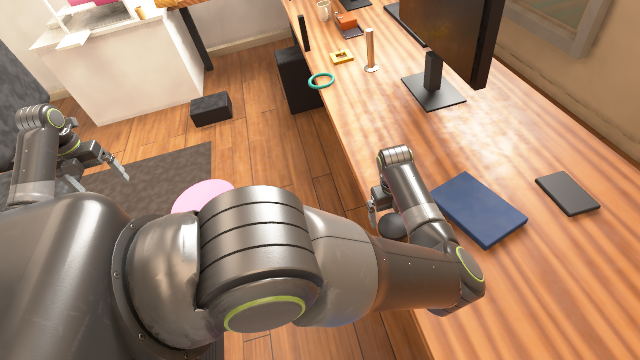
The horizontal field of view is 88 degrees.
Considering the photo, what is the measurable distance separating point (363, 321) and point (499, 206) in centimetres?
89.4

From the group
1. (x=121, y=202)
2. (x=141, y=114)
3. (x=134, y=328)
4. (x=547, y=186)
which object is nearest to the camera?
(x=134, y=328)

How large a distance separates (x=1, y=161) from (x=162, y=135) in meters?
1.629

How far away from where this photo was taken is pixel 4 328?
0.177 meters

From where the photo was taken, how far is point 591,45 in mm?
1941

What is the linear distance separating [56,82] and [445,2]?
4.134 metres

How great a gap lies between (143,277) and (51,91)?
176.60 inches

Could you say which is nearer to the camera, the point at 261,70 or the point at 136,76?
the point at 136,76

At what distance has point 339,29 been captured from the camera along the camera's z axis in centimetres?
180.2

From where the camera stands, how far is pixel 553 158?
1.011m

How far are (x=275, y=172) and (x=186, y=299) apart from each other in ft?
6.756

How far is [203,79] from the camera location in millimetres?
3357

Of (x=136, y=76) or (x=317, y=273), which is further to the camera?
(x=136, y=76)

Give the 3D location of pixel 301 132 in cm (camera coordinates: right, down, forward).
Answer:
(-14.1, -36.2, 251.9)

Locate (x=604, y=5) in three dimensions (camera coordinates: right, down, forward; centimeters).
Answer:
(151.5, -92.9, 176.0)

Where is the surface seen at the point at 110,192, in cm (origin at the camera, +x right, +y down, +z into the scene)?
(-152.4, 9.1, 240.5)

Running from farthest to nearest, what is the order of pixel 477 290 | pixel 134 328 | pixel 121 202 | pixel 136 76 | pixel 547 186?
pixel 136 76 > pixel 121 202 > pixel 547 186 > pixel 477 290 > pixel 134 328

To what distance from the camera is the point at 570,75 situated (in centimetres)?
213.9

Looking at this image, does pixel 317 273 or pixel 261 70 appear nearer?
pixel 317 273

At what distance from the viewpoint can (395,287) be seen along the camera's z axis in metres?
0.347

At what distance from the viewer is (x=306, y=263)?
0.246 metres

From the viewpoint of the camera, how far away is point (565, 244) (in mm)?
827

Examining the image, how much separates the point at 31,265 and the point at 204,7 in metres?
3.771
